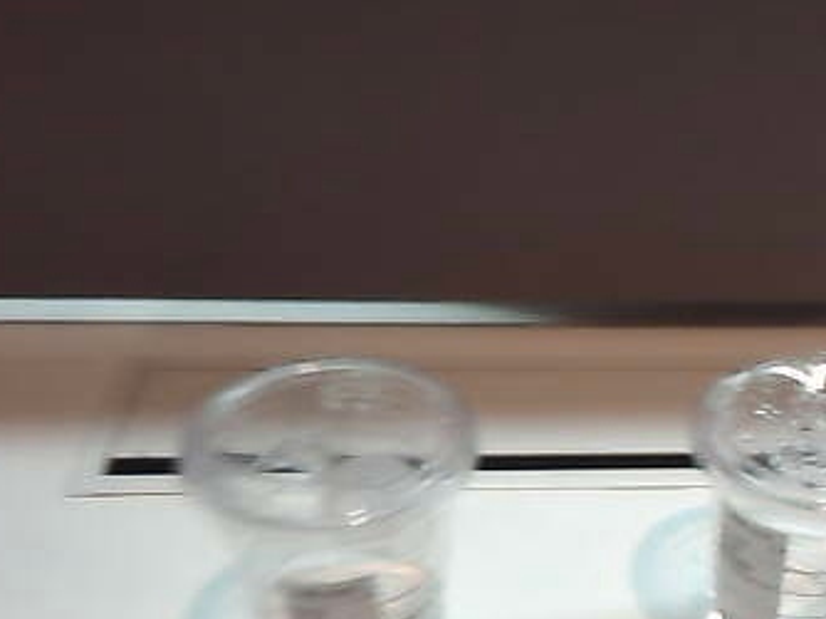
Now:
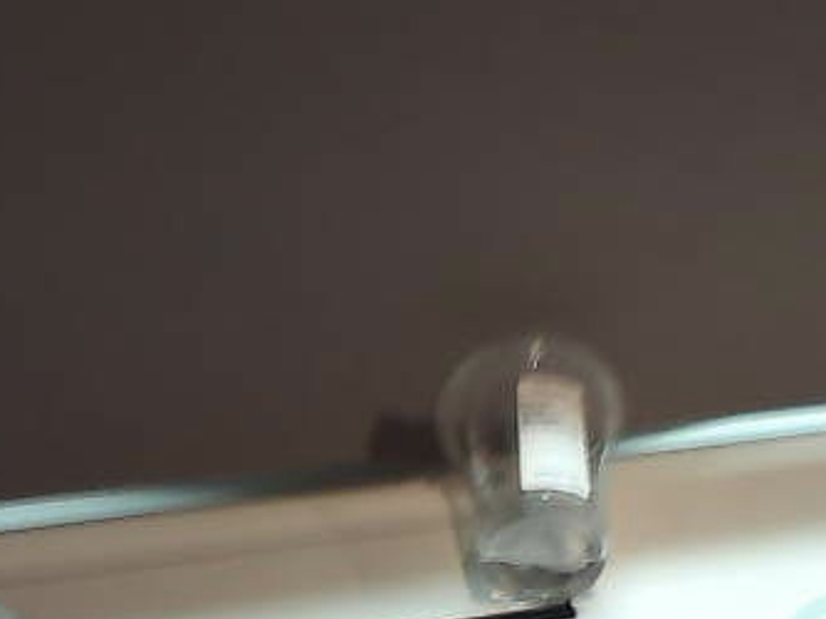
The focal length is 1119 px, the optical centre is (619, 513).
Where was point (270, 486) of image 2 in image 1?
[586, 315]
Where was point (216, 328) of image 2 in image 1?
[568, 167]
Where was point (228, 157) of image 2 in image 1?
[607, 10]
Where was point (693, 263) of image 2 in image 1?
out of view
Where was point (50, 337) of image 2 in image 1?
[433, 162]
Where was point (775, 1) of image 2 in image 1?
out of view
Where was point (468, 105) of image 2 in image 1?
out of view
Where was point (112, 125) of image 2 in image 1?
out of view
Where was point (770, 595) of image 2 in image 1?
out of view
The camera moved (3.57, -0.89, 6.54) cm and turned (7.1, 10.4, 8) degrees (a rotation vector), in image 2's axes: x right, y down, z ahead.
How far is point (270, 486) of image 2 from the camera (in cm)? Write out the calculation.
In image 1: (586, 315)
Lens distortion: small
Corrected for the turn = (586, 315) rotated by (-7.1, -10.4, -8) degrees = (364, 473)
Disparity in x = 364 − 270 = 94 px
Pixels from centre = 364 − 619 = -255 px
Depth = (focal length × move right − pixels from centre × move ahead) ÷ disparity = (1119 × 3.57 − (-255) × 6.54) ÷ 94 = (3994.83 − (-1667.7)) ÷ 94 = 5662.53 ÷ 94 = 60.2 cm
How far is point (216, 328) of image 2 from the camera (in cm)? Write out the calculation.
In image 1: (568, 167)
Lens distortion: small
Corrected for the turn = (568, 167) rotated by (-7.1, -10.4, -8) degrees = (327, 331)
Disparity in x = 327 − 216 = 111 px
Pixels from centre = 327 − 619 = -292 px
Depth = (focal length × move right − pixels from centre × move ahead) ÷ disparity = (1119 × 3.57 − (-292) × 6.54) ÷ 111 = (3994.83 − (-1909.68)) ÷ 111 = 5904.51 ÷ 111 = 53.2 cm
